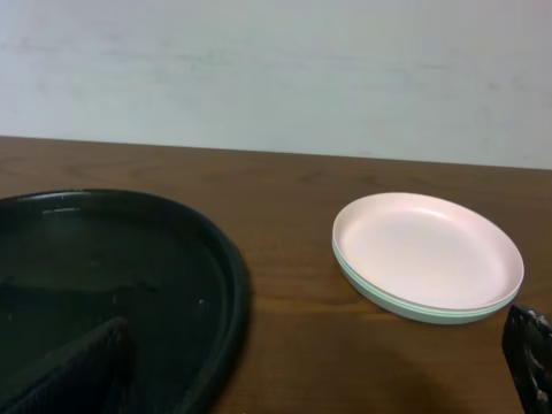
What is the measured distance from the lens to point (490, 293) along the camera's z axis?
32.8 cm

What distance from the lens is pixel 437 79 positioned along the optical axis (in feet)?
1.748

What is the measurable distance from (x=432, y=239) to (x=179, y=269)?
26.9cm

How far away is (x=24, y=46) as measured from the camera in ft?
1.818

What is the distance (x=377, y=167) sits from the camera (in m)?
0.577

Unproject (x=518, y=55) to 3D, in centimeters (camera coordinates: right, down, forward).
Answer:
(34.9, -21.9, 50.5)

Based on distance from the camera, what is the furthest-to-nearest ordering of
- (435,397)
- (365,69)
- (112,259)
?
(365,69)
(112,259)
(435,397)

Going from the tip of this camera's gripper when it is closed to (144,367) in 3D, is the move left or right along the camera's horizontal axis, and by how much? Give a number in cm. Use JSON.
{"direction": "left", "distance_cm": 10.0}

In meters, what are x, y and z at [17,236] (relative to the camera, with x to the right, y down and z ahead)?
(-0.262, 0.030, 0.401)

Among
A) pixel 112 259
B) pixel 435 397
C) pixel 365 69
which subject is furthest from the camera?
pixel 365 69

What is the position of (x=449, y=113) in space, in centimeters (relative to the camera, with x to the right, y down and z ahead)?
(26.9, -14.6, 55.6)

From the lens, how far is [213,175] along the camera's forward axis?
53.8 centimetres

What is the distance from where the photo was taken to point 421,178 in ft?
1.790

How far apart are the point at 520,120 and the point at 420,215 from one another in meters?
0.286

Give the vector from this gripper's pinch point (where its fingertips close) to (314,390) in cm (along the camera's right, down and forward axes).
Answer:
(1.9, 9.3, 16.3)

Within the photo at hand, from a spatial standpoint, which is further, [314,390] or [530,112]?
[530,112]

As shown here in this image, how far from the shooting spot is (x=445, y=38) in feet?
1.652

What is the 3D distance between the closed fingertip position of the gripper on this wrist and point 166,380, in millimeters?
206

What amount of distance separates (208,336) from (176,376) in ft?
0.125

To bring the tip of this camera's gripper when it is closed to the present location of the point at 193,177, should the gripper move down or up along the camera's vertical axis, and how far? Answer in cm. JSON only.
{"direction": "up", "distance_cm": 7.5}

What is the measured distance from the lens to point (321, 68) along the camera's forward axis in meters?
0.538

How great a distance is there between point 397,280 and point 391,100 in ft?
1.033

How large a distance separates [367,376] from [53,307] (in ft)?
0.841

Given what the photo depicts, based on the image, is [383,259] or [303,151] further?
[303,151]

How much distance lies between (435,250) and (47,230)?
412mm

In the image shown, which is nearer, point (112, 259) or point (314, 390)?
point (314, 390)

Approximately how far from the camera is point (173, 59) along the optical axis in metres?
0.545
